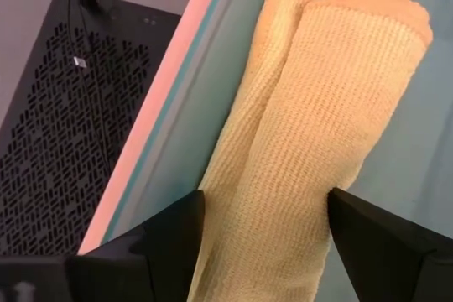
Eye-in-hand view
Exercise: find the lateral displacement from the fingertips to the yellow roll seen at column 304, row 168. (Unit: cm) 1.3 to the right
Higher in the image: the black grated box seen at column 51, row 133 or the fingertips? the black grated box seen at column 51, row 133
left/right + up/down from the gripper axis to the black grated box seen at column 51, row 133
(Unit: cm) 28.2 to the left / 5.0 down
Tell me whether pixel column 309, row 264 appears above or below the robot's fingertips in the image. below
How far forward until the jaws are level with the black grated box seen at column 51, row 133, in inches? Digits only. 11.0
